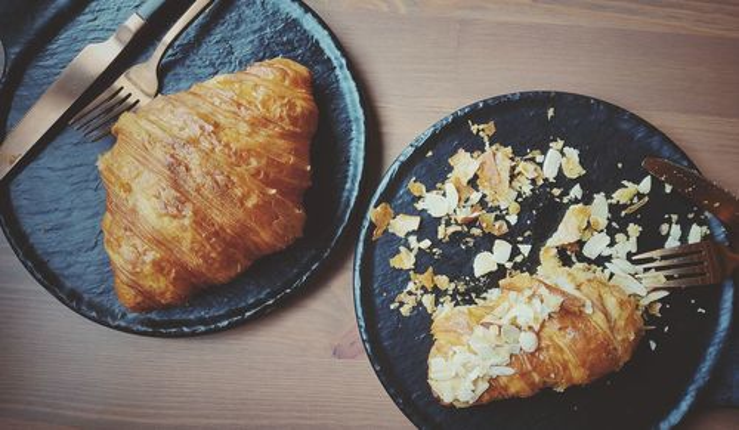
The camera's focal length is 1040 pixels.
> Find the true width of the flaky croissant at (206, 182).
Roughly 11 cm.
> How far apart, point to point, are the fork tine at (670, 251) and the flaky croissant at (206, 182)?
Roughly 26 cm.
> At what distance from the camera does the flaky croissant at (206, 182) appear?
Roughly 54 cm.
